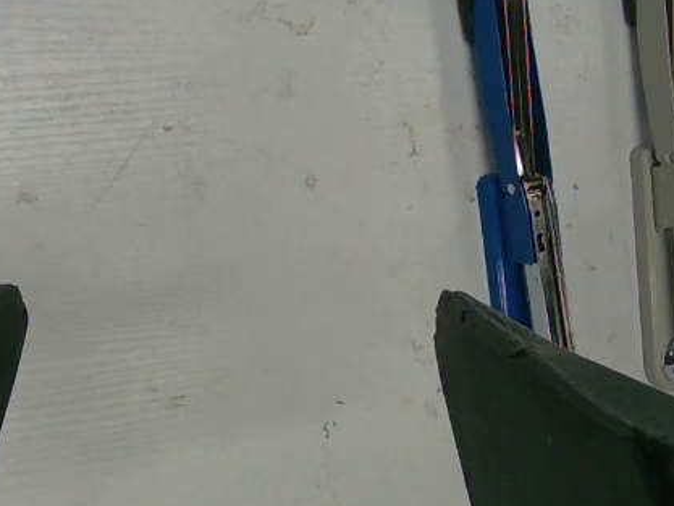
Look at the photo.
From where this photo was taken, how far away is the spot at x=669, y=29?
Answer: 406 millimetres
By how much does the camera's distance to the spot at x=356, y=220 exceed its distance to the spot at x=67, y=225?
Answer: 62 millimetres
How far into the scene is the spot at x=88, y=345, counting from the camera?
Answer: 316 millimetres
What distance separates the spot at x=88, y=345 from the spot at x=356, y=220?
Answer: 148 millimetres
